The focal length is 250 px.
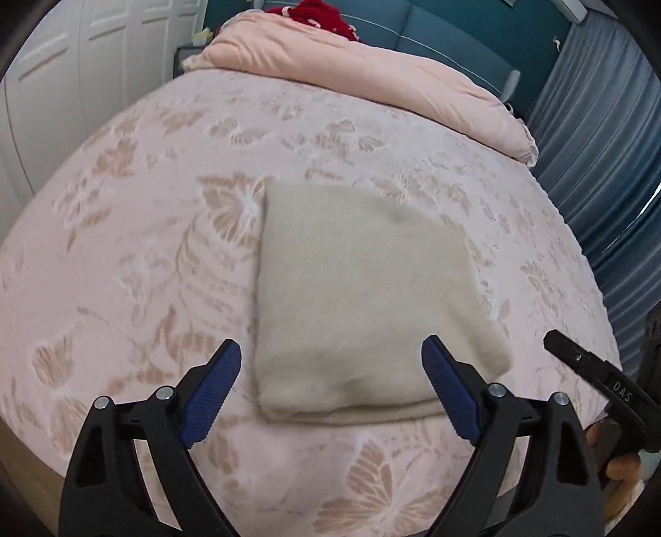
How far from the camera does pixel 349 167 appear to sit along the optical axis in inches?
16.90

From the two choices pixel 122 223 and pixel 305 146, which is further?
pixel 305 146

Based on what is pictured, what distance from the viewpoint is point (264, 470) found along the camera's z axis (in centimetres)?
15.0

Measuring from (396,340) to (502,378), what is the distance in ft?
0.707

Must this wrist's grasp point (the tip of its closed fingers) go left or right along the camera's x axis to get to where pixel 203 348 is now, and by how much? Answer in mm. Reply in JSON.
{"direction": "left", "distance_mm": 109}

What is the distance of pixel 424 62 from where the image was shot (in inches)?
36.68

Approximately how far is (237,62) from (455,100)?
0.919 meters

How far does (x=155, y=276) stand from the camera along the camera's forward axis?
213 millimetres

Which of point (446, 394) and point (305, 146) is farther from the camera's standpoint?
point (305, 146)

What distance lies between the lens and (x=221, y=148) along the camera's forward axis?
0.359 metres

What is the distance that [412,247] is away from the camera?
10.73 inches

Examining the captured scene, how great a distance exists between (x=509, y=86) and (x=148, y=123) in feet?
7.504

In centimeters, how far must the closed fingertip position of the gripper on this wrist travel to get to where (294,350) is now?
6.1

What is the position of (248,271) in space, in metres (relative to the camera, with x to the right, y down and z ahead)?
(-0.083, 0.003, 0.253)

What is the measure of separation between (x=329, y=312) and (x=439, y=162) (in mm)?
581

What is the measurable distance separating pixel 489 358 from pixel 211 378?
249mm

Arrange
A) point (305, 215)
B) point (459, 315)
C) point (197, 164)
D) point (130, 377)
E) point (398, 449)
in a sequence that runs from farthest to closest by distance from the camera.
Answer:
point (197, 164)
point (305, 215)
point (459, 315)
point (398, 449)
point (130, 377)

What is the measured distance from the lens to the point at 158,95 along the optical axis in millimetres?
434

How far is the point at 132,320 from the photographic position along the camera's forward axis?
0.592 feet

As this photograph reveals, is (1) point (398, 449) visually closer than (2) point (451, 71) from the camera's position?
Yes

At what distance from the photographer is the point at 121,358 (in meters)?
0.157

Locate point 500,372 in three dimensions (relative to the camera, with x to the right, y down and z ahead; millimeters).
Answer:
(181, 110, 209)

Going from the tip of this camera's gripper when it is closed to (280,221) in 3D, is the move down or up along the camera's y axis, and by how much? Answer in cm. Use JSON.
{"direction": "up", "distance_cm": 8.4}

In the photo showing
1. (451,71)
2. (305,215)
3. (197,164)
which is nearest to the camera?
(305,215)

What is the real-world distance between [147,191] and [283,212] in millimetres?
199

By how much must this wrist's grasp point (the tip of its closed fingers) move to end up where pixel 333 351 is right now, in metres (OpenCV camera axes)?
(0.003, 0.027, 0.052)

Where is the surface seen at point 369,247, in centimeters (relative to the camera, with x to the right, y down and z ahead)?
(4.1, -2.2, 25.8)
